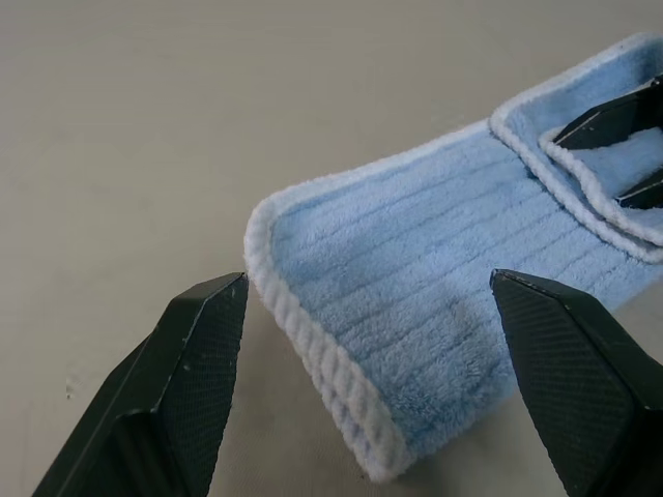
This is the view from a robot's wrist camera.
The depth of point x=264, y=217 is 138 mm.
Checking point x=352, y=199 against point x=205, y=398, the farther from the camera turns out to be point x=352, y=199.
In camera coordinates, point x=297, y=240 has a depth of 138 mm.
